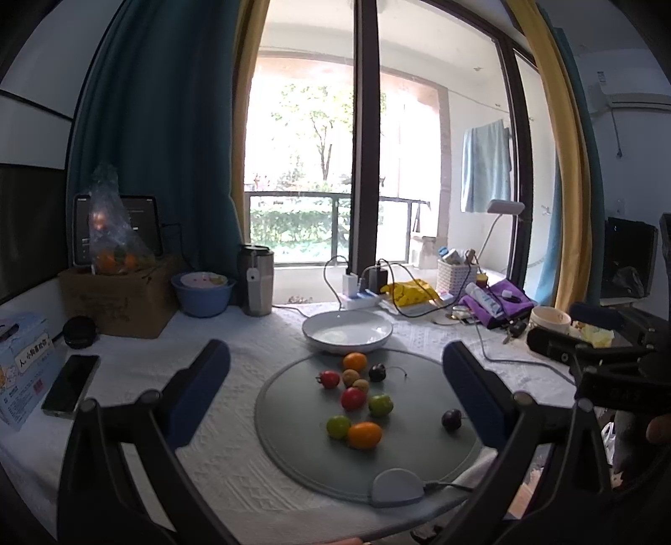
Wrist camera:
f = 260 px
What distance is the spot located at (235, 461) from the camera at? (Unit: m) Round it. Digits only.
0.20
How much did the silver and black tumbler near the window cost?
I can't tell its price from a photo.
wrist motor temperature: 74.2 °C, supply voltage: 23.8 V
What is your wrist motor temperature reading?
74.2 °C
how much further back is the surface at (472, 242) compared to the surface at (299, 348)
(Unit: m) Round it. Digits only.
1.91
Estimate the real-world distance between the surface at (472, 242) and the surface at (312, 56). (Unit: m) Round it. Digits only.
2.32
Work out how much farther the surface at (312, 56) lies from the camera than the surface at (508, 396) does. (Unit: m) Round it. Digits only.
1.49
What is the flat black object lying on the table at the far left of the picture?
A smartphone.
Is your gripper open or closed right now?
It's open.
